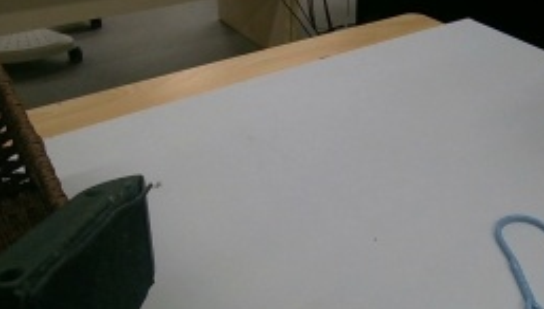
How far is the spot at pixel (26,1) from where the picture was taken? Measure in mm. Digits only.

1304

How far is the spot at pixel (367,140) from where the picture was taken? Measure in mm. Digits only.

428

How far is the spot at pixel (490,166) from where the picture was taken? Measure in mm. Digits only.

397

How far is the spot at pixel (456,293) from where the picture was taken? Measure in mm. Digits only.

291

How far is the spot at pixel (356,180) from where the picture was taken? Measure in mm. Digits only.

382

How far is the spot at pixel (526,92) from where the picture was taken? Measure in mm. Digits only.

504

